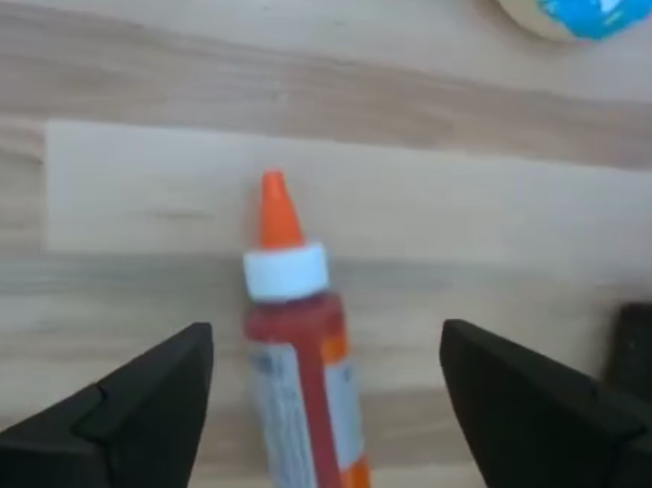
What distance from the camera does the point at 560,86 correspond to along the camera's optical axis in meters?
0.20

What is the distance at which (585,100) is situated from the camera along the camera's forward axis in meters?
0.21

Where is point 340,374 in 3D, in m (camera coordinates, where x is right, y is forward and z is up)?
(0.005, 0.155, -0.042)

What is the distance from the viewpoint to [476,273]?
202 millimetres

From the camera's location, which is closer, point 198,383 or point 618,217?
point 198,383

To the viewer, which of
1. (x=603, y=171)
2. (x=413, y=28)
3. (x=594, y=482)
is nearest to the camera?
(x=594, y=482)

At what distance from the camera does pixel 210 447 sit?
7.05 inches

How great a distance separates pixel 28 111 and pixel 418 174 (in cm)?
13.9

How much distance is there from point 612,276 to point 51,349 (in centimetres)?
23.2

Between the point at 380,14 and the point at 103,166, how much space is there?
0.370 ft

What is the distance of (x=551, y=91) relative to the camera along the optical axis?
7.93 inches

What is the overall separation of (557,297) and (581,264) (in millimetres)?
18

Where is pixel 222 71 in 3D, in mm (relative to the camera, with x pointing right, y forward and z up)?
(-36, 165, 59)

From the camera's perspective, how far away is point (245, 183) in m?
0.17

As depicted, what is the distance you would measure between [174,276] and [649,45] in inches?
8.48

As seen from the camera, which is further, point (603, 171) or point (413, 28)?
point (603, 171)

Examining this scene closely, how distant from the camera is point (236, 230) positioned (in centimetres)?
17.3

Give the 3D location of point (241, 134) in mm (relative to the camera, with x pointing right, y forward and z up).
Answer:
(-30, 169, 39)

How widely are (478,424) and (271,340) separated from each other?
7.3 cm

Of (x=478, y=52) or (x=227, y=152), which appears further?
(x=478, y=52)

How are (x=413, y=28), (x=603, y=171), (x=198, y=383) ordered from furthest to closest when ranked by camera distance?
(x=603, y=171) → (x=413, y=28) → (x=198, y=383)

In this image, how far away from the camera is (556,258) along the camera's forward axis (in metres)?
0.21

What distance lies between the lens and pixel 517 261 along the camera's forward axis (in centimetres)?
20.7
